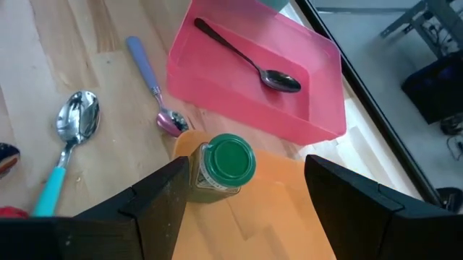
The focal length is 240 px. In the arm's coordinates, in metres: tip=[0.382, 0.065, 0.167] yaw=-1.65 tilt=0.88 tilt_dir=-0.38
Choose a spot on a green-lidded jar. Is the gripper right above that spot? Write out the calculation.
Green-lidded jar: at (222, 165)
Spot straight below the gripper: (186, 213)
Error right in the image ≈ 0.007 m
Error up in the image ≈ 0.024 m
Image right, in the arm's axes = (cos(yaw), sin(yaw)) = (cos(-1.65), sin(-1.65)) = (-0.079, -0.997)
Image up, in the arm's axes = (-sin(yaw), cos(yaw)) = (0.997, -0.079)
Move = error right × image right + error up × image up = 0.007 × (-0.079, -0.997) + 0.024 × (0.997, -0.079) = (0.023, -0.009) m
Goal = tip + move = (0.382, 0.065) + (0.023, -0.009) = (0.405, 0.056) m
Length of the move = √(0.023² + (-0.009)²) = 0.025 m
Lined up (within 0.02 m)? 0.025 ≥ 0.02, so no
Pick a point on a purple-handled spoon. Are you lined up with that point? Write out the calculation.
Purple-handled spoon: at (171, 121)
Spot straight below the gripper: (186, 213)
Error right in the image ≈ -0.030 m
Error up in the image ≈ 0.101 m
Image right, in the arm's axes = (cos(yaw), sin(yaw)) = (cos(-1.65), sin(-1.65)) = (-0.079, -0.997)
Image up, in the arm's axes = (-sin(yaw), cos(yaw)) = (0.997, -0.079)
Move = error right × image right + error up × image up = -0.030 × (-0.079, -0.997) + 0.101 × (0.997, -0.079) = (0.103, 0.022) m
Goal = tip + move = (0.382, 0.065) + (0.103, 0.022) = (0.485, 0.087) m
Length of the move = √(0.103² + 0.022²) = 0.105 m
Lined up (within 0.02 m)? 0.105 ≥ 0.02, so no
